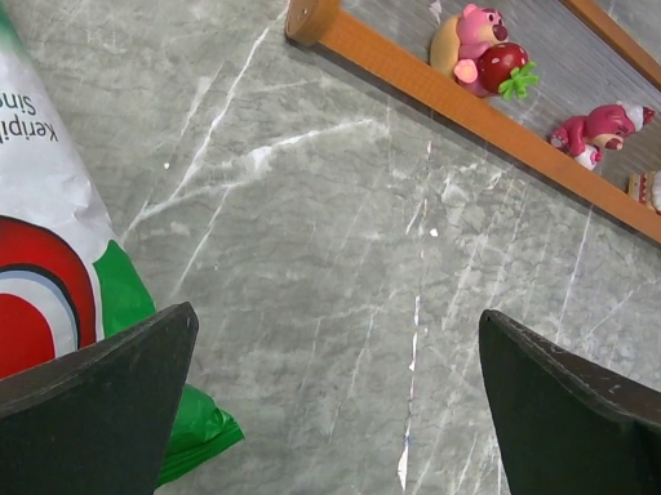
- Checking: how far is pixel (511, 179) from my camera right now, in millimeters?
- 369mm
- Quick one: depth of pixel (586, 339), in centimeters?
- 38.9cm
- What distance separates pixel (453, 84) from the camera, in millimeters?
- 305mm
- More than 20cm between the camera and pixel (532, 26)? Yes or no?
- yes
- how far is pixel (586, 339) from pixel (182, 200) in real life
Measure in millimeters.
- 326mm
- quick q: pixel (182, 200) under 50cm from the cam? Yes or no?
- yes
